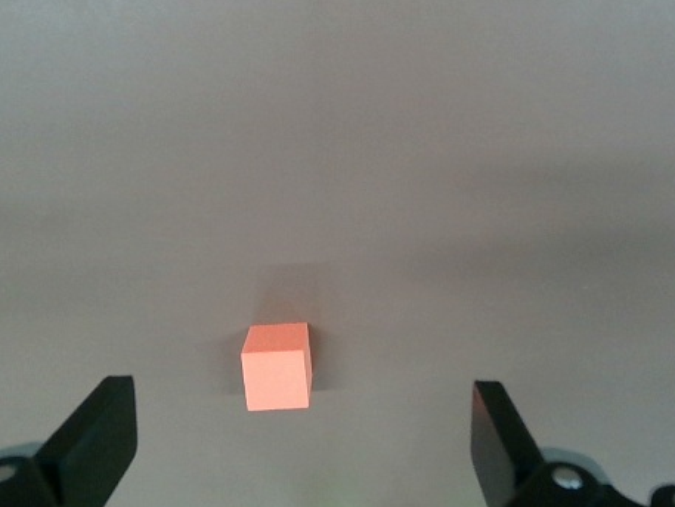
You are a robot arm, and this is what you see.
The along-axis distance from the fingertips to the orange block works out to 37cm.
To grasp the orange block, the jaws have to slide left.
